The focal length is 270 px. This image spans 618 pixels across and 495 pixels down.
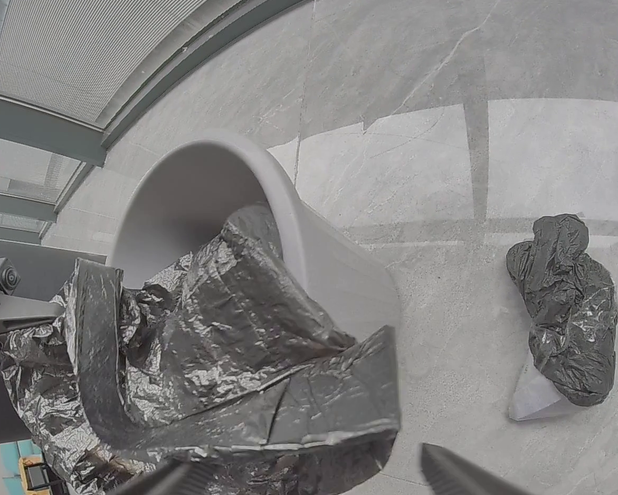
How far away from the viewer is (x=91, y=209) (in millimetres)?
1147

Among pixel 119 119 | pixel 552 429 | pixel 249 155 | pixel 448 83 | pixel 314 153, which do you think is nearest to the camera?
pixel 249 155

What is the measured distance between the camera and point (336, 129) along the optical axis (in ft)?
1.365

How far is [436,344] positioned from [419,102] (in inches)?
12.41

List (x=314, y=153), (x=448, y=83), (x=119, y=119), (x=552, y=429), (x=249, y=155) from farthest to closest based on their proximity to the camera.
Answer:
(x=119, y=119) > (x=314, y=153) > (x=448, y=83) > (x=552, y=429) > (x=249, y=155)

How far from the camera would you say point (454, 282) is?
279 mm

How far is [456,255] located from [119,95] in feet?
4.312

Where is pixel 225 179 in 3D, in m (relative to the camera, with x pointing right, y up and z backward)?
(-0.059, 0.049, -0.192)

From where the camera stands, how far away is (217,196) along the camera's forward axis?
217mm

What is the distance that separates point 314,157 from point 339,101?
103 mm

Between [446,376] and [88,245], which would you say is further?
[88,245]

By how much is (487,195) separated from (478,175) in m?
0.027

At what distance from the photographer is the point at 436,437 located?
239mm

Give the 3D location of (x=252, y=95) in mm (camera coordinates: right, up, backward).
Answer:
(-119, 329, -563)

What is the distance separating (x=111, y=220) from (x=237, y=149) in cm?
106.4

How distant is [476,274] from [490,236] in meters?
0.045

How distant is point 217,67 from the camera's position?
2.287 feet

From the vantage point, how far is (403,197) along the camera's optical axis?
33.5 centimetres

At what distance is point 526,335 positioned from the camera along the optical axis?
223 mm

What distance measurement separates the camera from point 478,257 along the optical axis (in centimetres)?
27.1

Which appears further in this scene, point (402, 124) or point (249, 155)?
point (402, 124)

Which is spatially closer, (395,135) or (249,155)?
(249,155)

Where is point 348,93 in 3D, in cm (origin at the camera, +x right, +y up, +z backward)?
(6.0, 24.8, -42.2)
